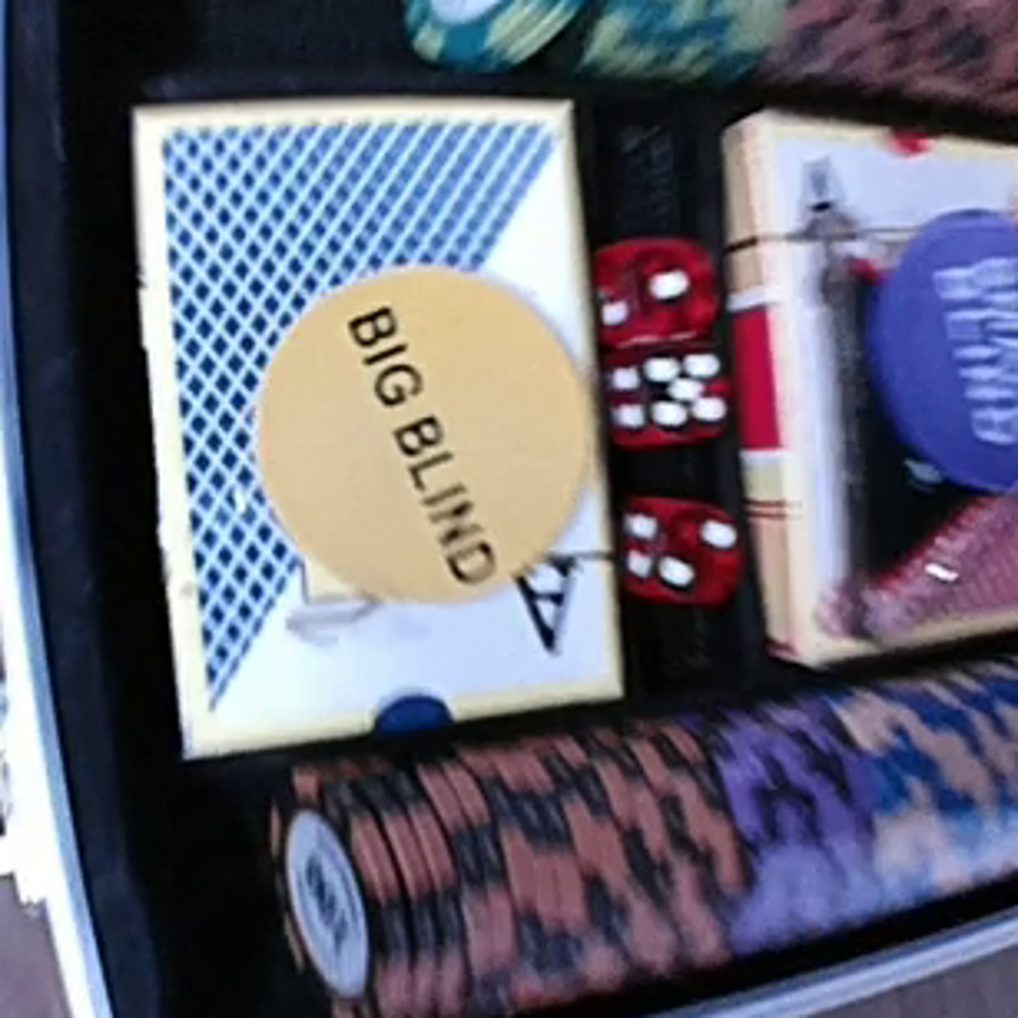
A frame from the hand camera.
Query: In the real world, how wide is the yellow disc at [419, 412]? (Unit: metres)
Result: 0.047 m.
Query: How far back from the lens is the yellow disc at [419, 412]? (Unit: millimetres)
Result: 151 mm.
